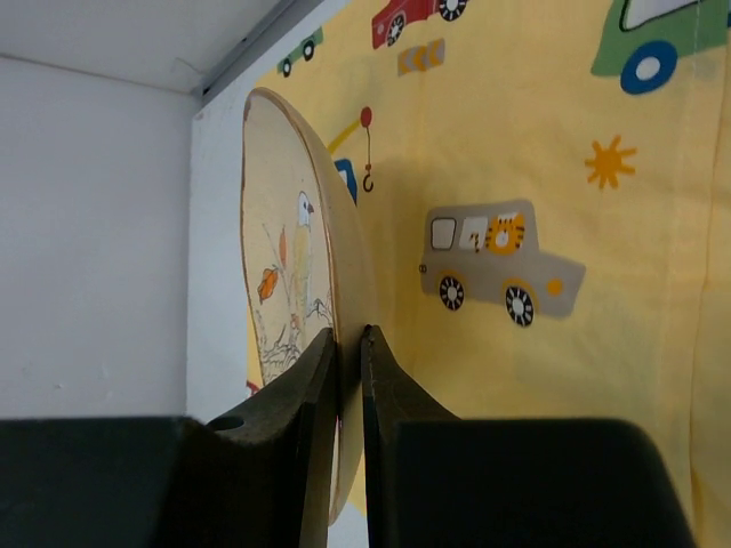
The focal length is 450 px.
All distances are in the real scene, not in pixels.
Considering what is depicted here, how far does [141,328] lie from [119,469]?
2.551ft

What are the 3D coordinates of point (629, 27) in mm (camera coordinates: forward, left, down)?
(164, -96, -92)

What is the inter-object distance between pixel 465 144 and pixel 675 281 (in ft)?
0.390

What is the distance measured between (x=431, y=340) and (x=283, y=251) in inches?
3.78

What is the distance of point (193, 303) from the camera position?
2.378 feet

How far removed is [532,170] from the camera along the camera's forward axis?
7.72 inches

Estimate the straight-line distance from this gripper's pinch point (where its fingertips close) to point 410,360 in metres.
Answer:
0.122

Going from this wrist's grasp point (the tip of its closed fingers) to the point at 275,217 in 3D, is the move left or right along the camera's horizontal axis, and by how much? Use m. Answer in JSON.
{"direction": "left", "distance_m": 0.046}

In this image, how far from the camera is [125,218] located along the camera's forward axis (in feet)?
2.282

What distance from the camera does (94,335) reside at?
0.689 m

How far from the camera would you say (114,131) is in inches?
26.66

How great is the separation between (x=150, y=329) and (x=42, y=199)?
9.59 inches

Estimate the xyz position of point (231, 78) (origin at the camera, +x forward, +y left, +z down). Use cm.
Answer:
(58.4, 17.8, -25.9)

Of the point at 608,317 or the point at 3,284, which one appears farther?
the point at 3,284

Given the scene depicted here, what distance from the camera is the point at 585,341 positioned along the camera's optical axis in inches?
6.93

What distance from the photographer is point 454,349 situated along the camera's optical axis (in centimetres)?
23.5

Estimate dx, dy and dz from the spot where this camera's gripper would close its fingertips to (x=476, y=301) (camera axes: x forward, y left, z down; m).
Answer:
(0.072, -0.059, -0.007)

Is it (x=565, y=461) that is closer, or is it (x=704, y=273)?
(x=565, y=461)

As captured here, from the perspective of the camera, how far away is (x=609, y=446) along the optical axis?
3.2 cm

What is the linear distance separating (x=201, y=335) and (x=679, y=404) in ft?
2.104

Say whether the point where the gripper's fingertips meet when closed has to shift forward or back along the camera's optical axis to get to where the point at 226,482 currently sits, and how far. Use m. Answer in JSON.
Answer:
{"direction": "back", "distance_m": 0.113}

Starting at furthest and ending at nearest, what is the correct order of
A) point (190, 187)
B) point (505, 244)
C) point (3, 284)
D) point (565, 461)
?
point (190, 187) > point (3, 284) > point (505, 244) > point (565, 461)

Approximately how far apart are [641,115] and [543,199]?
46mm

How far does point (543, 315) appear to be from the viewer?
0.191m

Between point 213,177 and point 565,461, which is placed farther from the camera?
point 213,177

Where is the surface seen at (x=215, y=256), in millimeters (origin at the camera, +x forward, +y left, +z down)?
(620, 209, -29)

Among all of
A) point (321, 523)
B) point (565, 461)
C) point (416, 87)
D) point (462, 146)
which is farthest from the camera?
point (416, 87)
